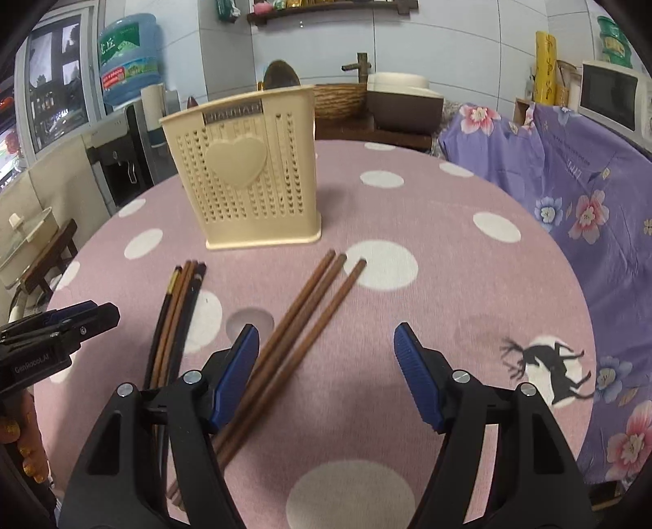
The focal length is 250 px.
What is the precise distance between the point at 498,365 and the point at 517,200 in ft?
2.069

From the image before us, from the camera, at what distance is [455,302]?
0.190 meters

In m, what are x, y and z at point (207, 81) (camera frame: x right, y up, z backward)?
(-0.455, 0.695, -0.692)

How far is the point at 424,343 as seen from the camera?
166 millimetres

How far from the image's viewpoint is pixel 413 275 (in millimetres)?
218

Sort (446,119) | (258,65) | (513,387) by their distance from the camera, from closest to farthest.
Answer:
(513,387), (446,119), (258,65)

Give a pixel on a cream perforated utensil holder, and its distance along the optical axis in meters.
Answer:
(245, 171), 0.203 meters

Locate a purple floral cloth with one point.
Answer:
(571, 183)

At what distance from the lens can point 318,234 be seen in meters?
0.264

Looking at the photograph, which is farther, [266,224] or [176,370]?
[266,224]

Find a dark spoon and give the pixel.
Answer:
[280,75]

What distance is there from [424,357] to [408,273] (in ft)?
0.463

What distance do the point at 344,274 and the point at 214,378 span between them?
0.162m

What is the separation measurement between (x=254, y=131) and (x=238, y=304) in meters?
0.146

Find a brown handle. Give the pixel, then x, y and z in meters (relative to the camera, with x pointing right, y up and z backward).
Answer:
[192, 101], at (-0.143, 0.172, -0.197)

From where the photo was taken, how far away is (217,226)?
0.246 metres

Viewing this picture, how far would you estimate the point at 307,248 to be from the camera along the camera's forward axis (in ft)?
0.837

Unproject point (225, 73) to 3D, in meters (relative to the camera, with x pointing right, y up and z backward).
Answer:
(-0.423, 0.796, -0.767)

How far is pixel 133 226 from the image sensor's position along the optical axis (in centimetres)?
33.2

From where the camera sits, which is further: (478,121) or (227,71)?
(227,71)

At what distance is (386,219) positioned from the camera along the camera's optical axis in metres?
0.288
